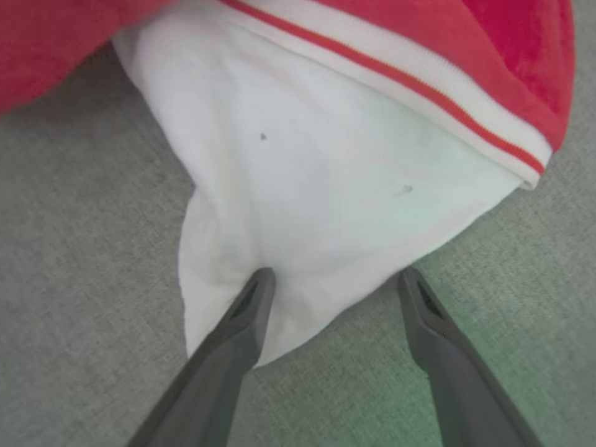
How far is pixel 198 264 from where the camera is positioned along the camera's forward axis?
0.319 ft

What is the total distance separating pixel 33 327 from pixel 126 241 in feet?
0.137

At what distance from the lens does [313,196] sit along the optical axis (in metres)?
0.094

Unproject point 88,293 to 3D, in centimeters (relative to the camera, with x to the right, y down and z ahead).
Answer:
(-6.8, 2.3, 10.4)

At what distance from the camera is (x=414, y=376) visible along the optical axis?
93mm

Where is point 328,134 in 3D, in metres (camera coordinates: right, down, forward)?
(0.009, -0.028, 0.094)

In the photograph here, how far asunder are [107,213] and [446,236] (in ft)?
0.368

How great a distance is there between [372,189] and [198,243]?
0.056 metres

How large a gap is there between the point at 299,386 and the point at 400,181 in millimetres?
71

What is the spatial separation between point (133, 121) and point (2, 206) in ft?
0.178

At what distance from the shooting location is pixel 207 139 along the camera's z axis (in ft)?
0.305

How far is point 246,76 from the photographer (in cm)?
9.6

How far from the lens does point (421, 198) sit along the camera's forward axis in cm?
9.3

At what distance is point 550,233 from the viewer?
98 mm

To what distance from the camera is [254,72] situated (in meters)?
0.096

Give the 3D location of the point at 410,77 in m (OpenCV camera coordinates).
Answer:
(0.034, -0.045, 0.090)

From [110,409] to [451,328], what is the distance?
106 millimetres

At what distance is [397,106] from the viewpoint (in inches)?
3.71
